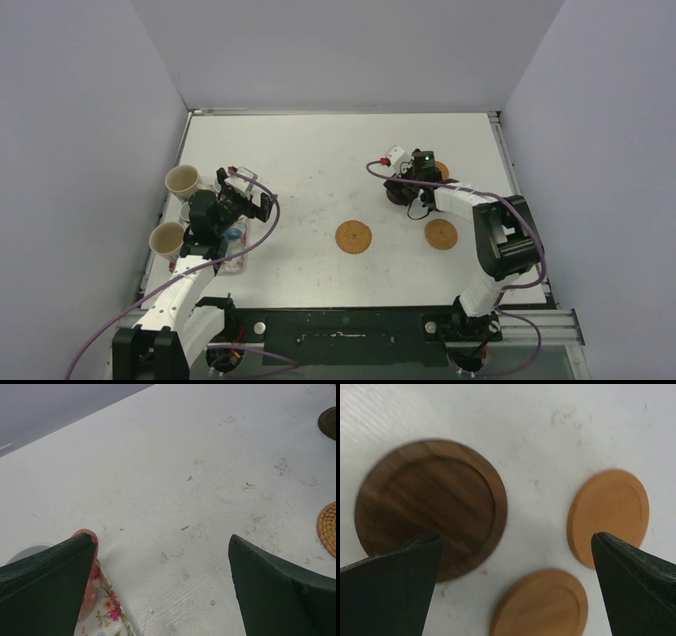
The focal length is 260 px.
<question>At what distance from the camera does the dark brown coaster at 430,508 appear? I need it in inches. Return JSON.</question>
<answer>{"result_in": 6.3}</answer>
<question>At what distance from the camera does pixel 640,489 appear? I need it in inches. Return JSON.</question>
<answer>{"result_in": 9.0}</answer>
<question>At what distance from the camera does pixel 502,621 appear? I need it in inches. Return JSON.</question>
<answer>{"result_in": 7.6}</answer>
<question>At what distance from the camera does pixel 546,594 appear? I need it in inches. Return JSON.</question>
<answer>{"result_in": 8.1}</answer>
